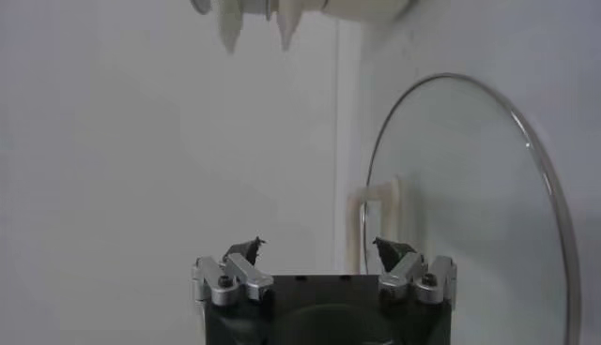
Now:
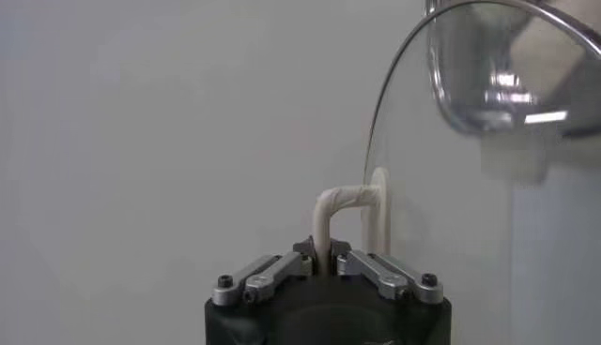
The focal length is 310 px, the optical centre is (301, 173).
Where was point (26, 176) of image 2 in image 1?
out of view
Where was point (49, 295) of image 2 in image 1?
out of view
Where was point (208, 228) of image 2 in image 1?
[19, 155]
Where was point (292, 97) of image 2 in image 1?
[117, 24]
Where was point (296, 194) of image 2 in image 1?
[121, 122]
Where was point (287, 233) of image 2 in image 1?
[112, 162]
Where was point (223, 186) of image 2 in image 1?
[39, 110]
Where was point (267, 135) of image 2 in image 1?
[89, 60]
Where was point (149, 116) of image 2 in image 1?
out of view
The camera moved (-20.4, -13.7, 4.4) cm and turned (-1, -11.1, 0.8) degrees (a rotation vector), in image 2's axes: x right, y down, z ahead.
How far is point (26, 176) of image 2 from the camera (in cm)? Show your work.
In image 1: out of view, so can't triangulate
Estimated depth ≈ 57.9 cm
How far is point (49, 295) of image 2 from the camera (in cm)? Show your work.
In image 1: out of view, so can't triangulate
Estimated depth ≈ 59.0 cm
